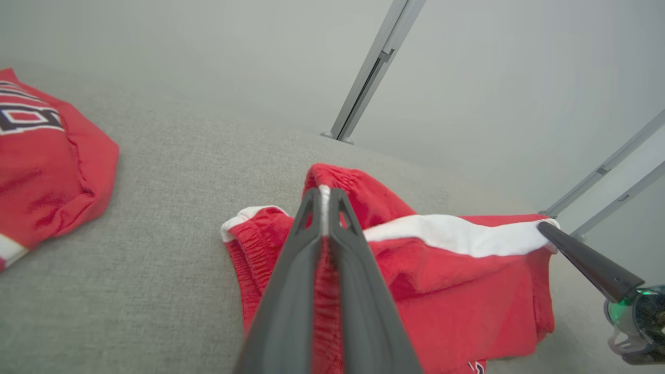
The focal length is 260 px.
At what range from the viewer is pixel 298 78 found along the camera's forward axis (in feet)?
2.05

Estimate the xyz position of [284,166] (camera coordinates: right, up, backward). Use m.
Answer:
(-0.054, 0.016, -0.296)

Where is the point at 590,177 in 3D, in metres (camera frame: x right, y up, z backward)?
(1.113, 0.011, -1.044)

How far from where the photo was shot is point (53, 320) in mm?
120

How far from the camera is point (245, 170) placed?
0.861 ft

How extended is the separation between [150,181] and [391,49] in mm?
603

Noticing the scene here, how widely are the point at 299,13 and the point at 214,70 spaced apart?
0.23 m

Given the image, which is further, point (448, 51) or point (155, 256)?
point (448, 51)

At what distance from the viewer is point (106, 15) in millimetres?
478

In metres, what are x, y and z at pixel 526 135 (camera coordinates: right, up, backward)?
(0.667, 0.151, -0.851)

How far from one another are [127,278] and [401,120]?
2.381 feet

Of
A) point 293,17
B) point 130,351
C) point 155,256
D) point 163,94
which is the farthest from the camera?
point 293,17

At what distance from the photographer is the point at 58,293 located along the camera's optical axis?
0.13 m

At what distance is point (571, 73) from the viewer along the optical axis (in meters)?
0.72

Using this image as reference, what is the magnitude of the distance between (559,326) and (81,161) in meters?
0.49

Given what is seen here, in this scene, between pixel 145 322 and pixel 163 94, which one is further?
pixel 163 94

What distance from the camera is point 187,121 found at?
0.29 meters

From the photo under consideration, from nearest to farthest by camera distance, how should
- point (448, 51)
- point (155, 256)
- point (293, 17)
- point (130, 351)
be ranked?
1. point (130, 351)
2. point (155, 256)
3. point (293, 17)
4. point (448, 51)

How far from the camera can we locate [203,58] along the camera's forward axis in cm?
56.1

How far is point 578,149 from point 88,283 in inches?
53.16

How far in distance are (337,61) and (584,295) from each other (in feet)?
2.13

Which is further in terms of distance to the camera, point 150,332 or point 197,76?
point 197,76

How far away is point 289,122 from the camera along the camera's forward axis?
695mm
